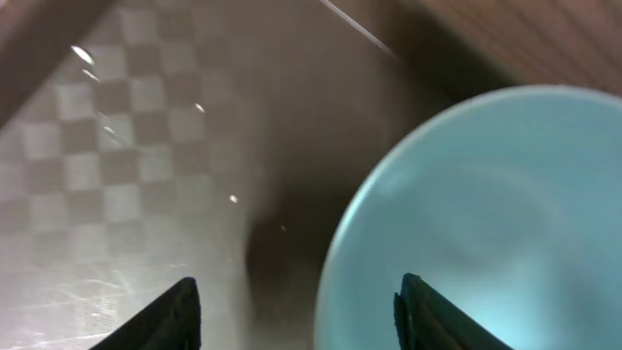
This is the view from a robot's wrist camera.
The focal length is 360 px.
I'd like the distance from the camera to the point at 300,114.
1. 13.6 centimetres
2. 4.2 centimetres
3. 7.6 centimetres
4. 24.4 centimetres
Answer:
1. 13.6 centimetres
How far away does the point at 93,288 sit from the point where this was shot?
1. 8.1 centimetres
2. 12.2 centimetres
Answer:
2. 12.2 centimetres
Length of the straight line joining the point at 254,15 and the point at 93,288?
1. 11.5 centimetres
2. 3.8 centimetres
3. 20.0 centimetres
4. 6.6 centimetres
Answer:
1. 11.5 centimetres
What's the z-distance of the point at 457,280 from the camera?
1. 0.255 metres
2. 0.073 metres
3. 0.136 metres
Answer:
3. 0.136 metres
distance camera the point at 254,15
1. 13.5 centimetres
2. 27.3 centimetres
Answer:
1. 13.5 centimetres
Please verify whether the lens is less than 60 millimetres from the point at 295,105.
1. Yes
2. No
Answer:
2. No
